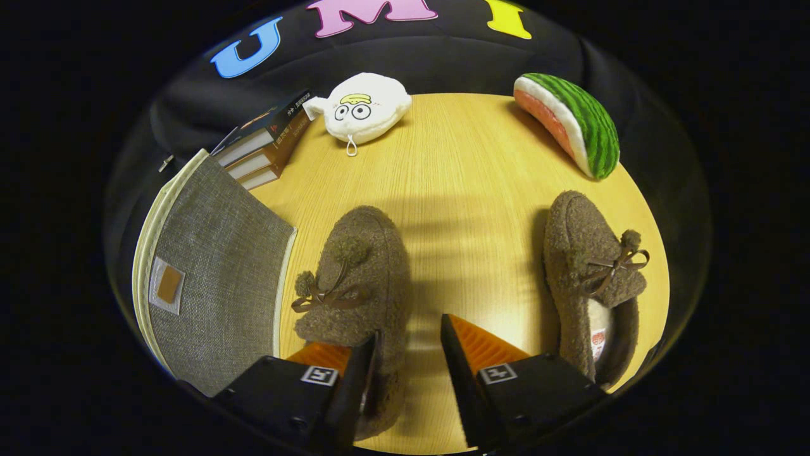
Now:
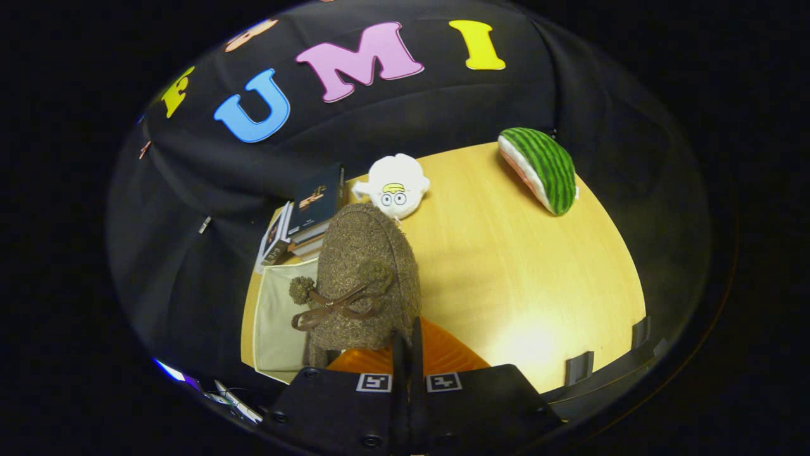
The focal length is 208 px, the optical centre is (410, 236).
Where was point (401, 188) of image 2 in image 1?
[367, 99]
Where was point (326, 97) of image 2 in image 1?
[320, 33]
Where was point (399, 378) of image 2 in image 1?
on the gripper
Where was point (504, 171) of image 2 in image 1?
[518, 119]
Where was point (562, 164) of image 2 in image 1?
[602, 115]
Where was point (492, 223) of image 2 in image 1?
[500, 167]
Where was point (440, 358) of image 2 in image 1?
on the gripper
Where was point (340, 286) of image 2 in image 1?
moved
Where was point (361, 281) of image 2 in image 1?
moved
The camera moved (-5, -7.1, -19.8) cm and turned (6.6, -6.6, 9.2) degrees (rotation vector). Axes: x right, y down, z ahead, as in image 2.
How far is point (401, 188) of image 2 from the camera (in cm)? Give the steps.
Match in image 1: (367, 99)
Lens distortion: too large to triangulate
Estimated depth ≈ 49.8 cm
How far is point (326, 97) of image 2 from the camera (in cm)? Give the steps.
Match in image 1: (320, 33)
Lens distortion: too large to triangulate
Estimated depth ≈ 52.5 cm
